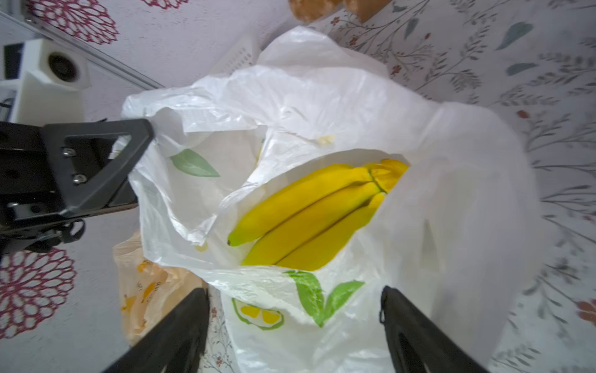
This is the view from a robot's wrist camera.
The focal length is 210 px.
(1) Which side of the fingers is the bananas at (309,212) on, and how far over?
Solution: Right by 0.5 in.
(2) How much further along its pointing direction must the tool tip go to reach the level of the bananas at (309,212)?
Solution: 4.6 in.
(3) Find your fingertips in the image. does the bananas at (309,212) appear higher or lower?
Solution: Higher.
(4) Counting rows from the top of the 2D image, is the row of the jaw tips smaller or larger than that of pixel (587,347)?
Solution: Smaller.
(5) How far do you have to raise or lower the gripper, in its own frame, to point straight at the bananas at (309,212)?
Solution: Down by 1.3 in.
